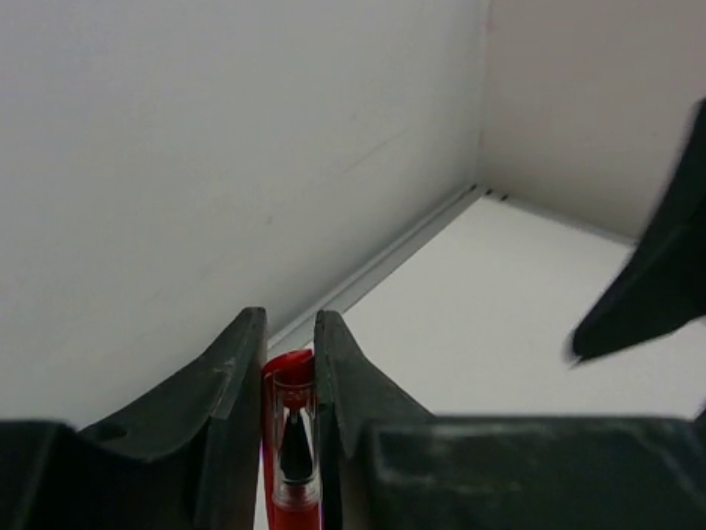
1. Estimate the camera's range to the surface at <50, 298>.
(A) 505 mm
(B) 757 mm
(A)
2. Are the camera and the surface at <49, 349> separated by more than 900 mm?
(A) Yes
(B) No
(B)
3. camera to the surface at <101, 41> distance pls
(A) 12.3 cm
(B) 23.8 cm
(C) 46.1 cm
(C)
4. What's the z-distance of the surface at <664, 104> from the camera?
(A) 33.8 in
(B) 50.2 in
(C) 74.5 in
(A)
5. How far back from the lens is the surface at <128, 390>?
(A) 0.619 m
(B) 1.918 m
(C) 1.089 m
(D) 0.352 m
(A)
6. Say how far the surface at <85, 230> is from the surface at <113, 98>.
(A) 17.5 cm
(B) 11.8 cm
(B)
